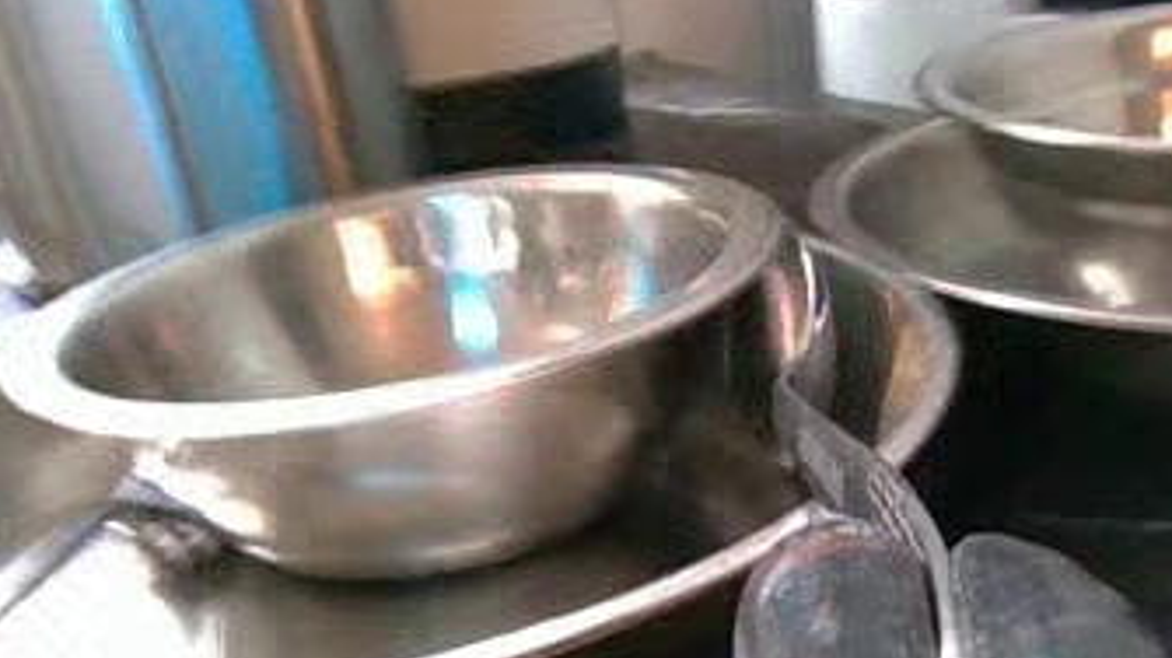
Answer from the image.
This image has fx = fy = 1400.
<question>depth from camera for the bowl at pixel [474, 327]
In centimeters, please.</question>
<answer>The distance from the camera to the bowl at pixel [474, 327] is 26.0 cm.</answer>
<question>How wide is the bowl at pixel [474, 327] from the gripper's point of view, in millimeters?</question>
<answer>The breadth of the bowl at pixel [474, 327] is about 92 mm.</answer>
